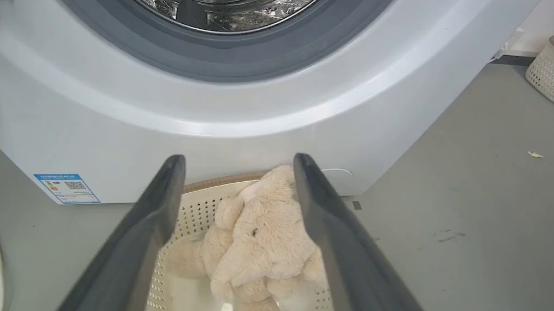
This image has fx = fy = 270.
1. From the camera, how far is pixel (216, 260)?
Roughly 399 millimeters
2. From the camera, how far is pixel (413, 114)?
Roughly 386 millimeters
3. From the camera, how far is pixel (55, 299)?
Roughly 402 millimeters
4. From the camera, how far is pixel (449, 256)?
Roughly 596 millimeters
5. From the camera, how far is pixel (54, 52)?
Roughly 244 millimeters
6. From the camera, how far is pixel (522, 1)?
Roughly 267 millimeters
